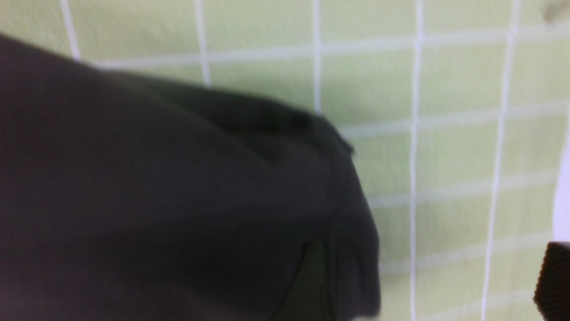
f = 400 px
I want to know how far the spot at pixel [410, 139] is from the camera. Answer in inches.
7.4 in
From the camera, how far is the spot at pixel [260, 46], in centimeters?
16.3 cm
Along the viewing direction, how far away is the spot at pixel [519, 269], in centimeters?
22.3 cm
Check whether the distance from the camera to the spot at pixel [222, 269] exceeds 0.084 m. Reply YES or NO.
YES
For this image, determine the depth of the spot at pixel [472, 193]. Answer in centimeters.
20.4 cm
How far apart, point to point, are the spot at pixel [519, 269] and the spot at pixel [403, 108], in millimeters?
119 mm
